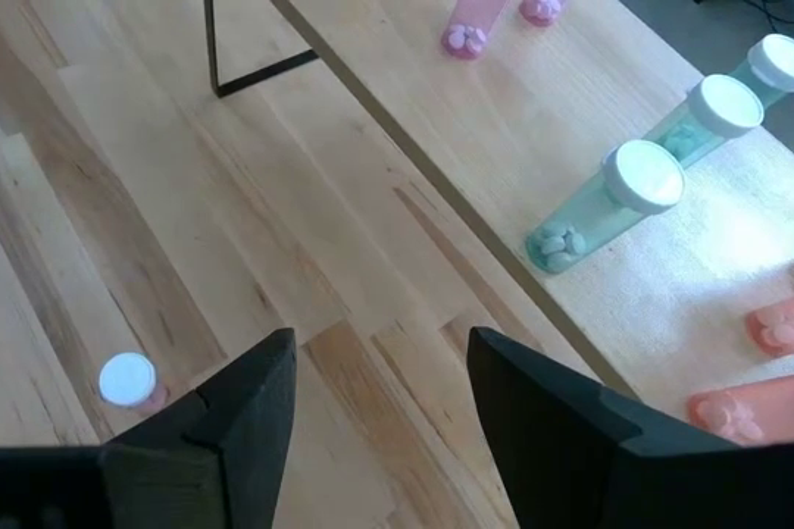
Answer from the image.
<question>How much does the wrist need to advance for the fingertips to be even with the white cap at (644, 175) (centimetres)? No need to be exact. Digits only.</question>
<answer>6</answer>
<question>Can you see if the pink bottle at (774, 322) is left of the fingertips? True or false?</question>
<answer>False.</answer>
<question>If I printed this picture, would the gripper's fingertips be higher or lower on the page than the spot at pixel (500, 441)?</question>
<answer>Higher.</answer>
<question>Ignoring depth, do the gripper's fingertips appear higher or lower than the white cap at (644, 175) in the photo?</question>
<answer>Lower.</answer>
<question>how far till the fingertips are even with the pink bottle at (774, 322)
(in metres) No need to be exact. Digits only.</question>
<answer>0.09</answer>
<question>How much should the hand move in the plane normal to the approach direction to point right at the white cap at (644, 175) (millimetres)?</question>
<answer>right: 87, up: 29</answer>
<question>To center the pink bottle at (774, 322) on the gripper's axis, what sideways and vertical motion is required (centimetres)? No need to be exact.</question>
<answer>right: 18, down: 4</answer>
